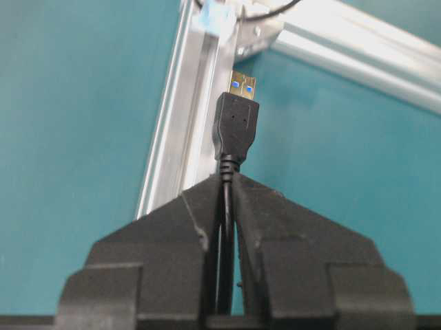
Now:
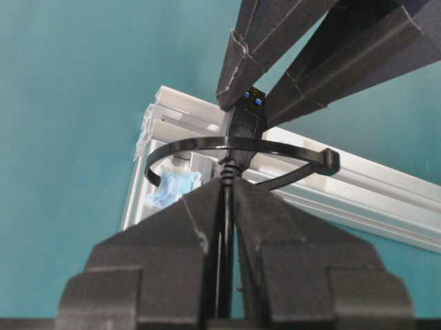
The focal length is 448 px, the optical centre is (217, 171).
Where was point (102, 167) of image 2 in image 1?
[155, 15]
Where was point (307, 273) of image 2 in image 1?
on the gripper
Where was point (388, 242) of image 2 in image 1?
[384, 97]
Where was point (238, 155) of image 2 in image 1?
moved
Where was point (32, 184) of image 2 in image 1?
[105, 21]
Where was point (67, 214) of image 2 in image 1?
[131, 45]
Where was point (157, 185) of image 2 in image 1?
[200, 11]
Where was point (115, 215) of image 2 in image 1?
[166, 50]
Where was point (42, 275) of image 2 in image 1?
[115, 84]
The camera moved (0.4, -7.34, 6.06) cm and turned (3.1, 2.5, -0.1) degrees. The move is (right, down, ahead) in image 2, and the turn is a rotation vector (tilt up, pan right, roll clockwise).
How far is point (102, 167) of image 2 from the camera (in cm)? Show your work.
Same point in image 1: (155, 15)
Lens distortion: small
Without the rotation = (155, 15) rotated by (-3.1, -2.5, 0.1) degrees = (136, 41)
Disparity in y = 41 - 167 = -126 px
Pixels from centre = 41 - 171 = -130 px
Depth = (focal length * move down - pixels from centre * move ahead) / disparity = (448 * (-7.34) - (-130) * 6.06) / (-126) = (-3288.32 - (-787.8)) / (-126) = -2500.52 / (-126) = 19.8 cm
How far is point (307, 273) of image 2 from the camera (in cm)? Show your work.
Same point in image 1: it moves with the camera, so can't triangulate
Depth ~ 7.1 cm
